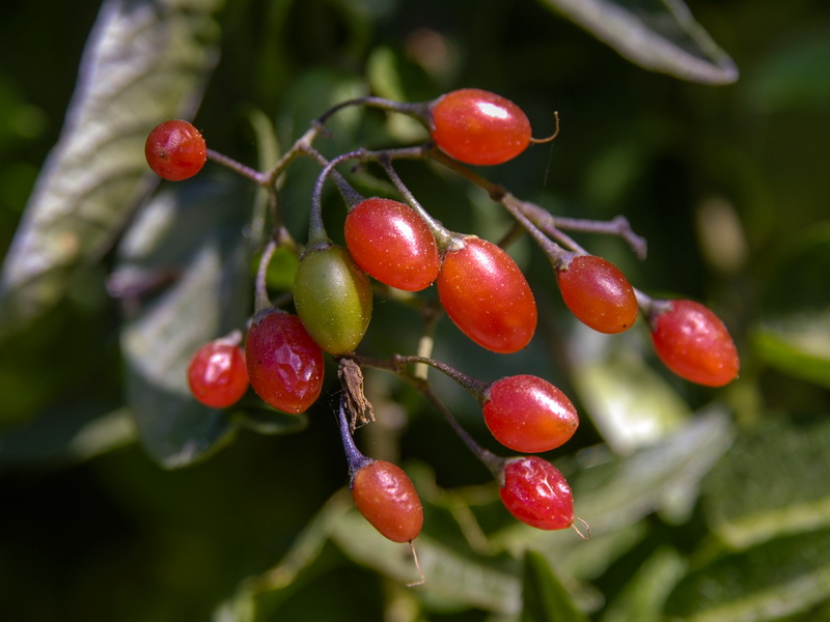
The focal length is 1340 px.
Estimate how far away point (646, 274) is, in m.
0.202
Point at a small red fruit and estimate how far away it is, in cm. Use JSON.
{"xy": [488, 295], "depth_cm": 11.9}
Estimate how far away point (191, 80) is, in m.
0.175
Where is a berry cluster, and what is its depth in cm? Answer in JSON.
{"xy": [461, 297], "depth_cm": 12.0}
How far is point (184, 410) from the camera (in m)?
0.152
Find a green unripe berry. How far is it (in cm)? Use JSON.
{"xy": [332, 299], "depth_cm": 11.8}
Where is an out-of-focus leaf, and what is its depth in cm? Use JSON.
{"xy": [182, 310], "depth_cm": 16.5}
